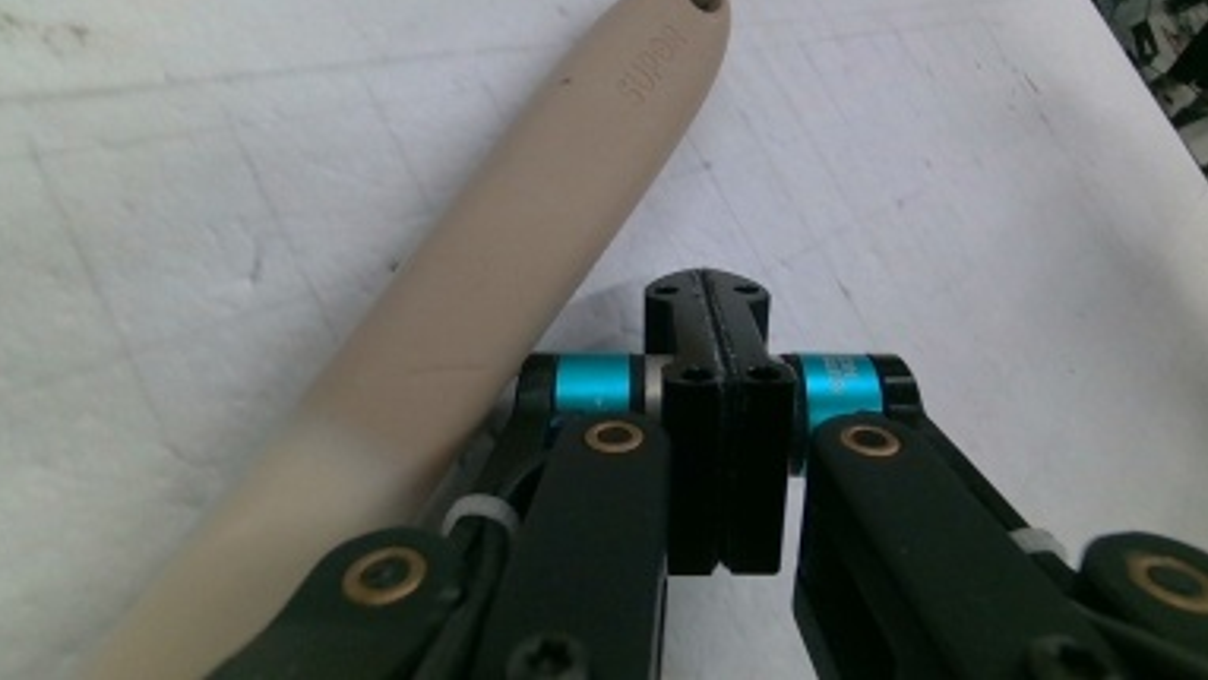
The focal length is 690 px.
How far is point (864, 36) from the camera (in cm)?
20.1
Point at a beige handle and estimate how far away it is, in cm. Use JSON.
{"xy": [349, 466], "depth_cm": 6.3}
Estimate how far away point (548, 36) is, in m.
0.124
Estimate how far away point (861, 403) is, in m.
0.078
